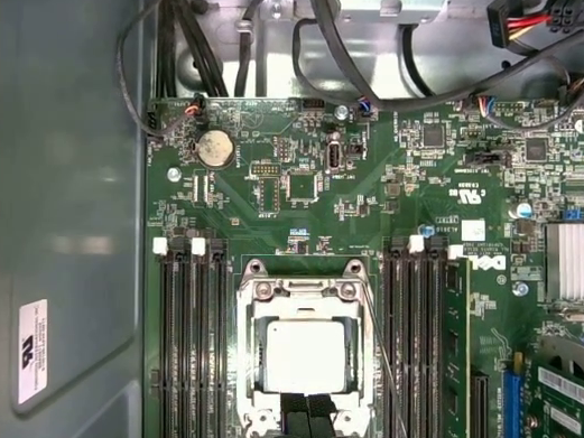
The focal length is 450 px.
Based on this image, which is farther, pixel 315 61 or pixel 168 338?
pixel 315 61

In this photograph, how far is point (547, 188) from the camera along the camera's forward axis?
0.839 feet

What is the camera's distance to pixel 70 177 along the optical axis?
16.5cm

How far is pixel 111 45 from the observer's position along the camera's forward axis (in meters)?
0.205

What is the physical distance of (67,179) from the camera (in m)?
0.163

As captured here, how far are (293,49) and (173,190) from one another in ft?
0.365

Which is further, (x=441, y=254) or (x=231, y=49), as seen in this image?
(x=231, y=49)

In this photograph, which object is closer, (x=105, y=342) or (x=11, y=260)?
(x=11, y=260)

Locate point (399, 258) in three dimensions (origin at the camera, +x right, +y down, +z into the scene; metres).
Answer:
(0.058, 0.021, 0.245)

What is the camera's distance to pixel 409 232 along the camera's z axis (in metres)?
0.253

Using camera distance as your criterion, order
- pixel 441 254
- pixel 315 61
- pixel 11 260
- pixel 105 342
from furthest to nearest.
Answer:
pixel 315 61 > pixel 441 254 > pixel 105 342 > pixel 11 260

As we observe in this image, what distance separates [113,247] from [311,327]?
11.1 cm

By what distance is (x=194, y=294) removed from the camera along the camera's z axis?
244 millimetres

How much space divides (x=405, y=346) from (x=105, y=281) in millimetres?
161

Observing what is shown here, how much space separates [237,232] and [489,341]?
154 mm

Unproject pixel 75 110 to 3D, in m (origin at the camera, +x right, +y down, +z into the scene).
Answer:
(-0.085, -0.043, 0.170)

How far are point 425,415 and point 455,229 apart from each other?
10.5 centimetres

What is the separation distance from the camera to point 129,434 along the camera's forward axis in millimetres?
236

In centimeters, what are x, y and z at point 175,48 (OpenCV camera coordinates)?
(-7.1, -10.4, 26.7)

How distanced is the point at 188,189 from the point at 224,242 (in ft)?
0.120

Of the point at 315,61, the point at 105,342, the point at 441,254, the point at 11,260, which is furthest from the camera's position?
the point at 315,61

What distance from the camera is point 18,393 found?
12.9 centimetres

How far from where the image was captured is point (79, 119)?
0.564 ft
